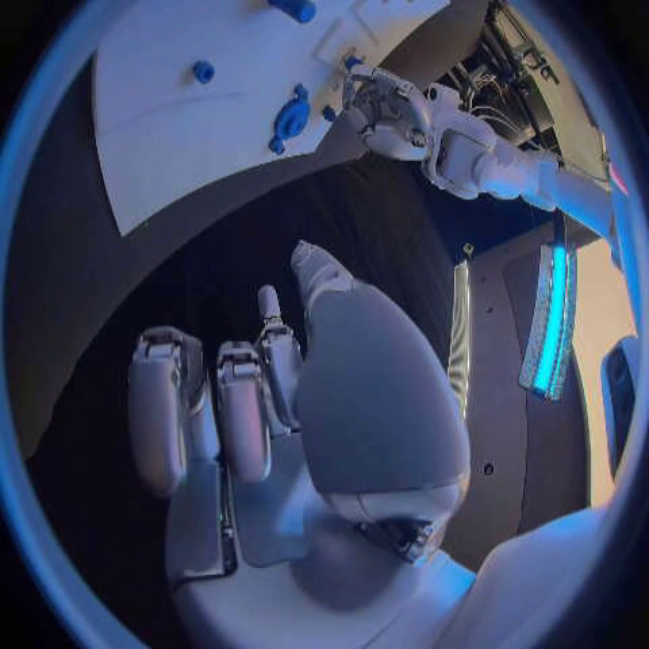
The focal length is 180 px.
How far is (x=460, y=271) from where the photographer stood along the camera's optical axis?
2.244m

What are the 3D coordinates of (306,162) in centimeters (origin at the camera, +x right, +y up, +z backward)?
(-3.2, 32.5, -38.9)

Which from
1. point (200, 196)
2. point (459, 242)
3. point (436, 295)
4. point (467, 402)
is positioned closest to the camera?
point (200, 196)

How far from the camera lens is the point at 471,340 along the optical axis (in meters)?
1.551

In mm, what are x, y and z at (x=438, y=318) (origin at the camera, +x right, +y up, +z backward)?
(1227, 48, -1633)

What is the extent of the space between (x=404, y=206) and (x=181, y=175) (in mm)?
1932

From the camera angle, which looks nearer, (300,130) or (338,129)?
(300,130)

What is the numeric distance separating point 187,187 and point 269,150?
143 millimetres

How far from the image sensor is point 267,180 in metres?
0.327

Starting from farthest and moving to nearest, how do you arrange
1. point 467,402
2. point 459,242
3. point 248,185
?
point 459,242, point 467,402, point 248,185

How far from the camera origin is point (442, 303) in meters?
1.764

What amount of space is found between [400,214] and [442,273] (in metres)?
0.961

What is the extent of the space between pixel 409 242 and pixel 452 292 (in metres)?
1.196

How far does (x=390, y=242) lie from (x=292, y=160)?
1118 mm

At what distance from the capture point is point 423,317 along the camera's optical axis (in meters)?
1.427

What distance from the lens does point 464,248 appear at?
218.2cm

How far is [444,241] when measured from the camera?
2266mm

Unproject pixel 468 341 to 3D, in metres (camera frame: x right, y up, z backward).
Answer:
(1.608, -0.148, -1.568)

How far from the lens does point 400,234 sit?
54.96 inches

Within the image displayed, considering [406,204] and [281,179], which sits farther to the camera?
[406,204]

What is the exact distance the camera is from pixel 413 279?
4.597ft

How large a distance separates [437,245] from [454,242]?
60.8 cm

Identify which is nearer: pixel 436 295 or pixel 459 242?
pixel 436 295
